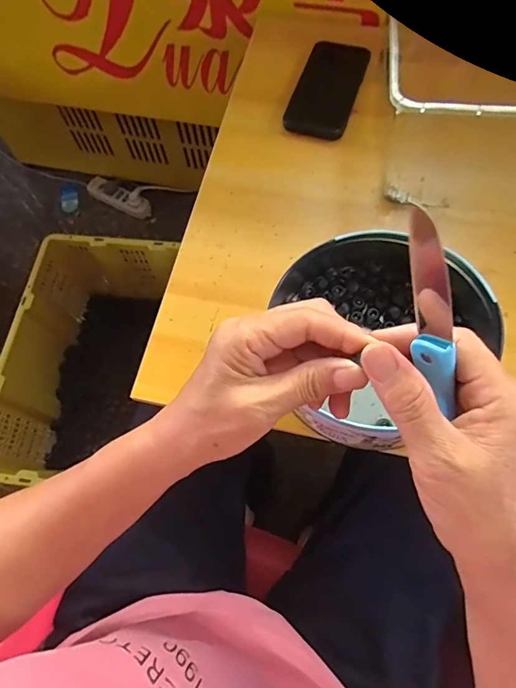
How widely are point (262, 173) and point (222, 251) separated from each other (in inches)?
4.85

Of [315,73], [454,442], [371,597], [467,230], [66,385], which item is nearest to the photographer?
[454,442]

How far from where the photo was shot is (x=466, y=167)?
492mm

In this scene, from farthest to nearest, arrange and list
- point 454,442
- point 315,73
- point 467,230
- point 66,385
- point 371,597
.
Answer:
point 66,385, point 315,73, point 467,230, point 371,597, point 454,442

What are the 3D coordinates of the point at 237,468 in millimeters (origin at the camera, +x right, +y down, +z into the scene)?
(-24, 147, 495)

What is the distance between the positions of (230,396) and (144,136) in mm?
975

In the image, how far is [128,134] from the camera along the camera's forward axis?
1020 mm

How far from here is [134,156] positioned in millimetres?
1075

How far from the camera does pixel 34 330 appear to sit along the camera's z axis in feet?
2.658

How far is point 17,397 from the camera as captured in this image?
782 millimetres

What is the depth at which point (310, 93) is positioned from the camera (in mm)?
543

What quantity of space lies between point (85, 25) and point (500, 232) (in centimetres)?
72.8

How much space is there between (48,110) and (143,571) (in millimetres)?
1016

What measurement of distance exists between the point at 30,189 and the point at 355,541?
1.226 metres

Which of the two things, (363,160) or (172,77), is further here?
(172,77)

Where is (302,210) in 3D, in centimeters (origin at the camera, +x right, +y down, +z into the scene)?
(5.2, -15.5, 49.3)

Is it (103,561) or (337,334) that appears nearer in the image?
(337,334)

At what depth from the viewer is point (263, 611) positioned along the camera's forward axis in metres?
0.397

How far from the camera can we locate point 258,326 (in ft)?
0.748

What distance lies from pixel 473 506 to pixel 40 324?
83.3 cm

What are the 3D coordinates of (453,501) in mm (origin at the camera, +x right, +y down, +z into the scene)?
(90, 72, 193)

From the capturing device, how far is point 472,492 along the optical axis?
19.0 cm

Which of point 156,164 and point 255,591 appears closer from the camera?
point 255,591
